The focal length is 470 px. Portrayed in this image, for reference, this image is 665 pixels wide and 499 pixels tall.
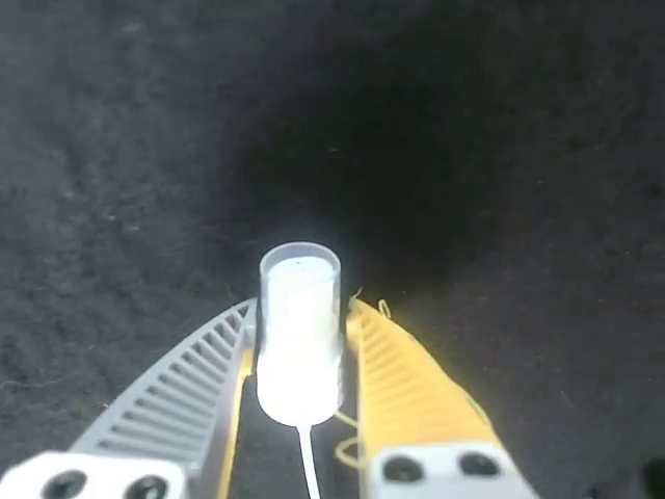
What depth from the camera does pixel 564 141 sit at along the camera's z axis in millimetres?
105

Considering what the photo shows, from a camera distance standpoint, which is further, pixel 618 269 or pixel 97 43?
pixel 618 269

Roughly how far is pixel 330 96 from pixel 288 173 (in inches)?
0.75

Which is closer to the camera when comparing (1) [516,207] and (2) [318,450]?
(1) [516,207]

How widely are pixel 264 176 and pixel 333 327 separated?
0.130 feet

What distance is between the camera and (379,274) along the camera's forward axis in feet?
0.41

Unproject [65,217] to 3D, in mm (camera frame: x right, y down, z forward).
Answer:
(-55, -6, 103)

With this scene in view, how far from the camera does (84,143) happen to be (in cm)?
9.4

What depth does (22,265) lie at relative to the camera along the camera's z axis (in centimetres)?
10.9

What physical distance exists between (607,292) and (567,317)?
0.01 metres

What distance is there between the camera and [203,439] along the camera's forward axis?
83 millimetres

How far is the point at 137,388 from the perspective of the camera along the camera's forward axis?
0.09 m

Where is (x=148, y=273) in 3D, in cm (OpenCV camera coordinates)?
(-4.2, 0.7, 11.4)

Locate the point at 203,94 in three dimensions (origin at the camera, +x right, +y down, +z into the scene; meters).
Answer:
(-0.023, -0.029, 0.091)

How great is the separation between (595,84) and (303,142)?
61 mm

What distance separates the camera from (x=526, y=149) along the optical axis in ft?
0.35

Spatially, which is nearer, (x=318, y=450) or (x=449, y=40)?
(x=449, y=40)

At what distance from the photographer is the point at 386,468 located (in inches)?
3.05

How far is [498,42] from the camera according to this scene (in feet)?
0.30

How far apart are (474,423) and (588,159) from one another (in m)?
0.07
